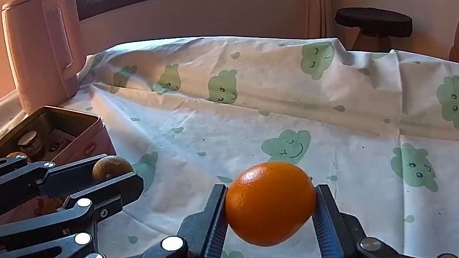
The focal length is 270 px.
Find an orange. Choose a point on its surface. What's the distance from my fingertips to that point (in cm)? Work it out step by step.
Where the fingertips would meet: pixel (270, 196), depth: about 12.9 cm
Orange: pixel (271, 200), depth: about 10.0 cm
Forward = object depth - fingertip depth = 10.0 - 12.9 = -2.9 cm
Right of the fingertips: about 0.0 cm
Down from the fingertips: about -0.6 cm
Distance = sqrt(forward^2 + right^2 + down^2) = sqrt((-2.9)^2 + 0.0^2 + (-0.6)^2) = 3.0 cm
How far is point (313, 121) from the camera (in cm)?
29.6
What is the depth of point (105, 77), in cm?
41.0
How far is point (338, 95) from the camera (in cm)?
29.7
